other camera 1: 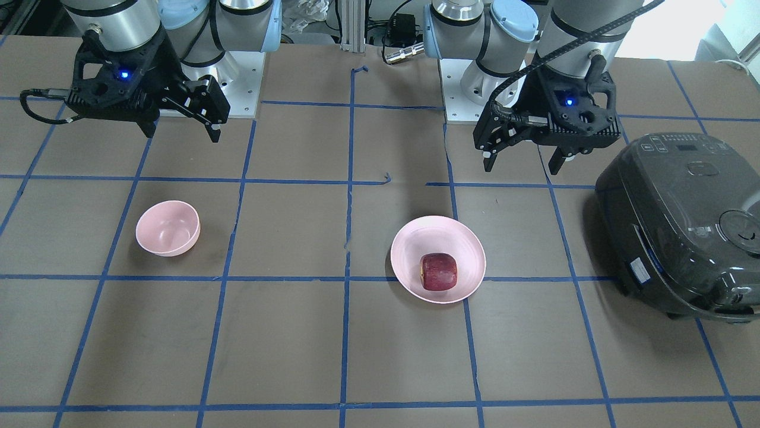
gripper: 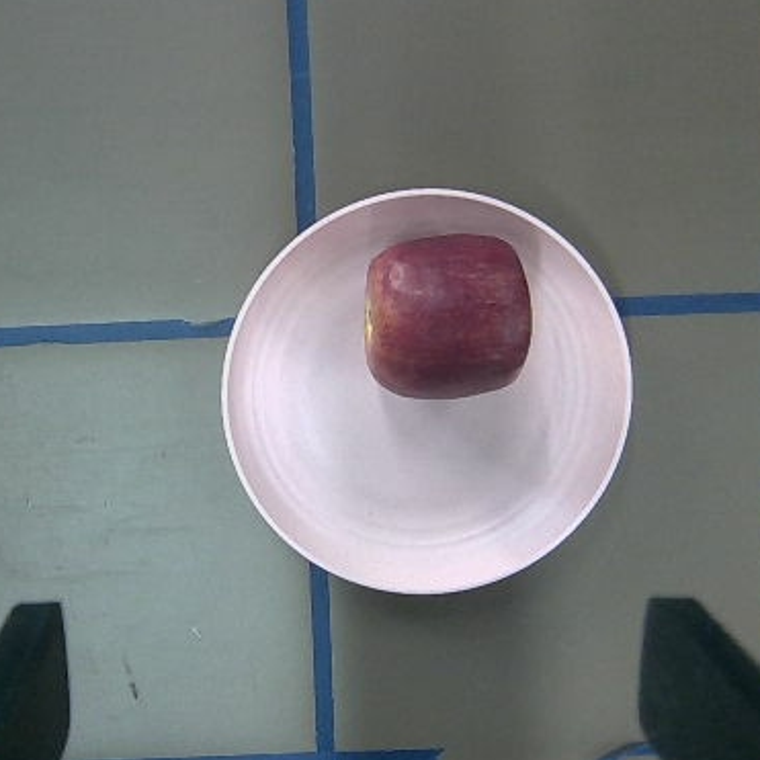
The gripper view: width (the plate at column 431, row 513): 19.6cm
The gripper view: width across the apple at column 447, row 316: 7.1cm
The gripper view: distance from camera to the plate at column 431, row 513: 48.9cm
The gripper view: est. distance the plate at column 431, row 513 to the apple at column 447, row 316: 13.1cm
